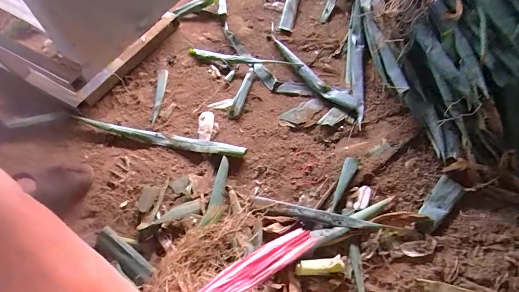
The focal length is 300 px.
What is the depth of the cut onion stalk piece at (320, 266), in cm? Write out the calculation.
Edges: (295, 270), (344, 263)
Physical span ~ 6.5 cm
Span in pixels = sqrt((344 - 295)**2 + (270 - 263)**2) = 49 px
Depth = focal length * physical span / span in pixels = 300 * 6.5 / 49 = 39.8 cm
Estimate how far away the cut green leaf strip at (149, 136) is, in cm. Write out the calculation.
Edges: (75, 118), (246, 150)
Physical span ~ 31.0 cm
Span in pixels = sqrt((246 - 75)**2 + (150 - 118)**2) = 174 px
Depth = focal length * physical span / span in pixels = 300 * 31.0 / 174 = 53.4 cm
